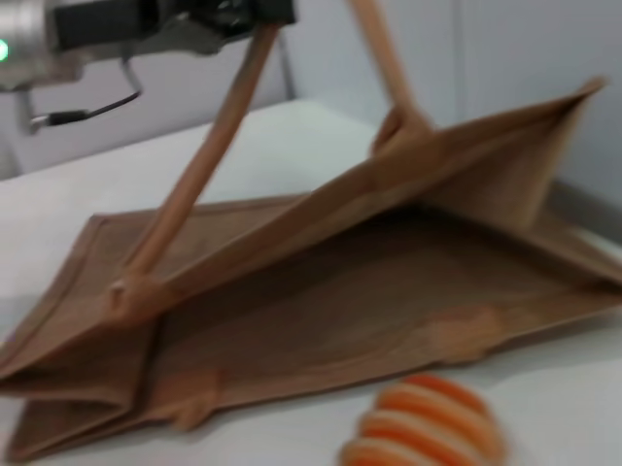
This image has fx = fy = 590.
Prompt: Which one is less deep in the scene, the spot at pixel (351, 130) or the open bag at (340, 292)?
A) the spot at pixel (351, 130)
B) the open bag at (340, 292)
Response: B) the open bag at (340, 292)

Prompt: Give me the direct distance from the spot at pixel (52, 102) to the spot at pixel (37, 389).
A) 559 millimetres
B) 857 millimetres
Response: A) 559 millimetres

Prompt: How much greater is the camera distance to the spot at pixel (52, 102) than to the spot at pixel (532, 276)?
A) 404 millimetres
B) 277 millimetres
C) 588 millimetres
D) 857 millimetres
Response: A) 404 millimetres

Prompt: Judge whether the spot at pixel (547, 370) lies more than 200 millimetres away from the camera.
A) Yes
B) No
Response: A) Yes

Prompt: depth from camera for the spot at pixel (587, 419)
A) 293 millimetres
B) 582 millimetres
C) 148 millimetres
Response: A) 293 millimetres

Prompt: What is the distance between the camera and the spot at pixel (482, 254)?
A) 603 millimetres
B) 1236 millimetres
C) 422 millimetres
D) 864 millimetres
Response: C) 422 millimetres

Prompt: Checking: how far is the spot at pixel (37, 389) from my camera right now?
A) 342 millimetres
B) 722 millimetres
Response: A) 342 millimetres

